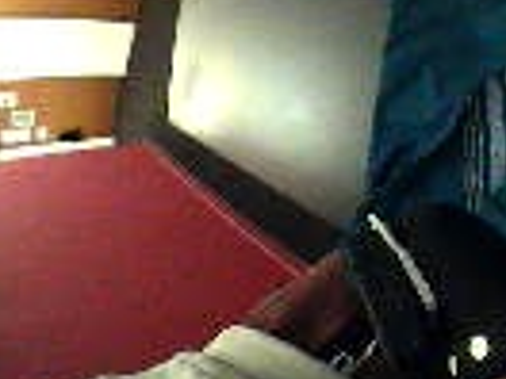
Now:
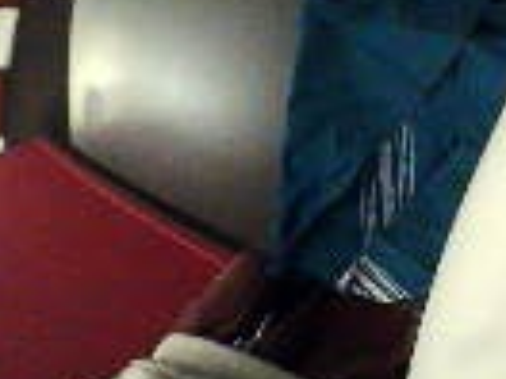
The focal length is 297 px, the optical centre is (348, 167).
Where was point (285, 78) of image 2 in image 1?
[379, 27]
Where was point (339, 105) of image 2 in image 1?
[437, 45]
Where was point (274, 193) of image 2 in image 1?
[361, 157]
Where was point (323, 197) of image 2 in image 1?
[418, 155]
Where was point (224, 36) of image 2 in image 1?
out of view
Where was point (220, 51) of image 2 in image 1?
[315, 12]
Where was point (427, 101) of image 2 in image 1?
out of view
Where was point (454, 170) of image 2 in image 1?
out of view
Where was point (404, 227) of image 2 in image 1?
out of view
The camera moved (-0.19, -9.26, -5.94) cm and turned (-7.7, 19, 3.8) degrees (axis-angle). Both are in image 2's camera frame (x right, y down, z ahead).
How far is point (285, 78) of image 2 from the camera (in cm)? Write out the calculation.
In image 1: (379, 27)
Lens distortion: too large to triangulate
Depth by eye ~ 34.8 cm
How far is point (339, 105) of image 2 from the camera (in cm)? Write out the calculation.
In image 1: (437, 45)
Lens distortion: too large to triangulate
Depth by eye ~ 33.2 cm
